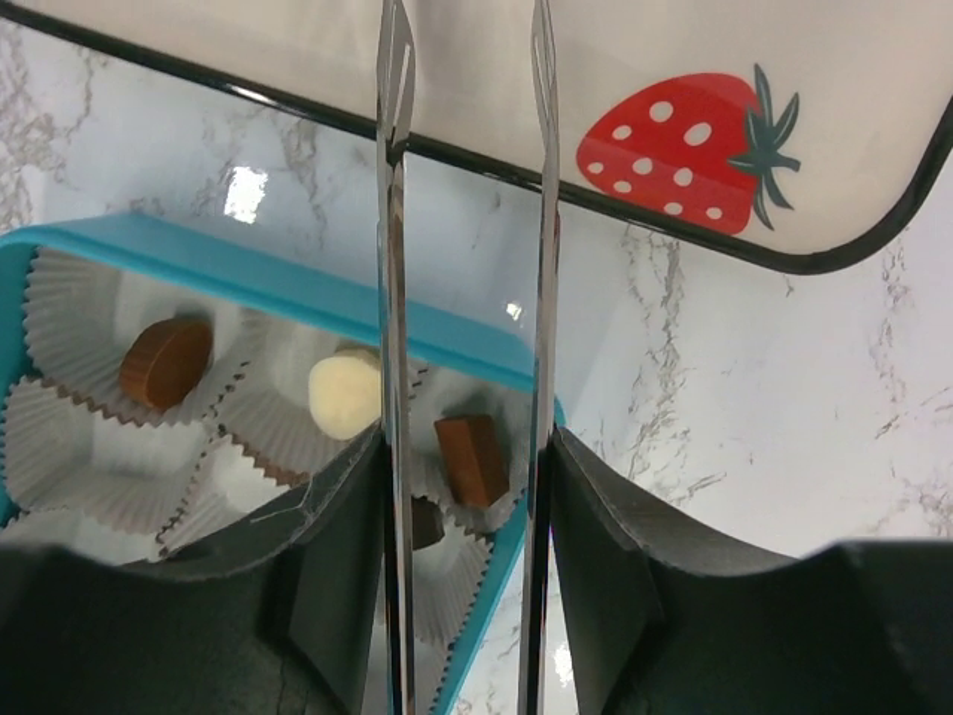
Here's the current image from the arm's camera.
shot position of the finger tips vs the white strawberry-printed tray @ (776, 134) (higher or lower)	lower
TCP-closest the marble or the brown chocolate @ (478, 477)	brown chocolate
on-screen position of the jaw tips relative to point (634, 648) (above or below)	above
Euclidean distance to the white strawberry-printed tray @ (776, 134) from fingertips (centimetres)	17
